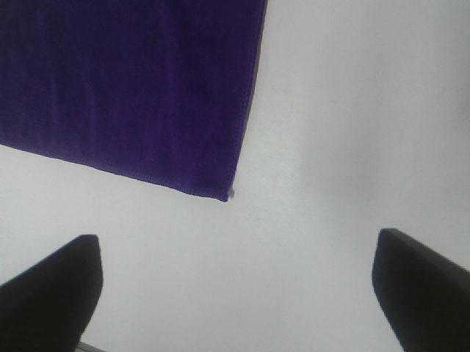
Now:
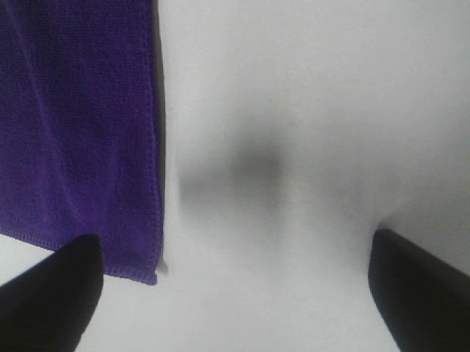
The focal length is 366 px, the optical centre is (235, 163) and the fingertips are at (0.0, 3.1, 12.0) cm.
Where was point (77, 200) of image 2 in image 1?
[179, 145]
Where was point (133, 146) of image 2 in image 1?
[230, 108]
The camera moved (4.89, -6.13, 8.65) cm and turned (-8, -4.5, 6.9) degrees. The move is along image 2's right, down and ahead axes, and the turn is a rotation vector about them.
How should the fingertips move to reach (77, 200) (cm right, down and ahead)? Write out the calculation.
Match in image 1: (179, 145)
Lens distortion: small
With the camera's turn undone = (179, 145) rotated by (8, 4.5, -6.9) degrees = (203, 99)
Disparity in x = 203 - 77 = 126 px
Pixels from centre = 203 - 235 = -32 px
Depth = (focal length · move right - pixels from centre · move ahead) / disparity = (366 · 4.89 - (-32) · 8.65) / 126 = (1789.74 - (-276.8)) / 126 = 2066.54 / 126 = 16.4 cm
Right of the camera = (x - centre x) · depth / focal length = (77 - 235) · 16.4 / 366 = -7.1 cm
Down from the camera = (y - centre y) · depth / focal length = (200 - 163) · 16.4 / 366 = 1.7 cm
From the fingertips = (right, down, depth) - fingertips = (-7.1, 1.7, 16.4) - (0.0, 3.1, 12.0) = (-7.1, -1.4, 4.4) cm
Would closing now pinch that exact spot? no
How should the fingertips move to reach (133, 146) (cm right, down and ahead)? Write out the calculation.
Match in image 1: (230, 108)
Lens distortion: small
With the camera's turn undone = (230, 108) rotated by (8, 4.5, -6.9) degrees = (249, 54)
Disparity in x = 249 - 133 = 116 px
Pixels from centre = 249 - 235 = 14 px
Depth = (focal length · move right - pixels from centre · move ahead) / disparity = (366 · 4.89 - 14 · 8.65) / 116 = (1789.74 - 121.1) / 116 = 1668.64 / 116 = 14.4 cm
Right of the camera = (x - centre x) · depth / focal length = (133 - 235) · 14.4 / 366 = -4.0 cm
Down from the camera = (y - centre y) · depth / focal length = (146 - 163) · 14.4 / 366 = -0.7 cm
From the fingertips = (right, down, depth) - fingertips = (-4.0, -0.7, 14.4) - (0.0, 3.1, 12.0) = (-4.0, -3.8, 2.4) cm
Would closing now pinch that exact spot? no
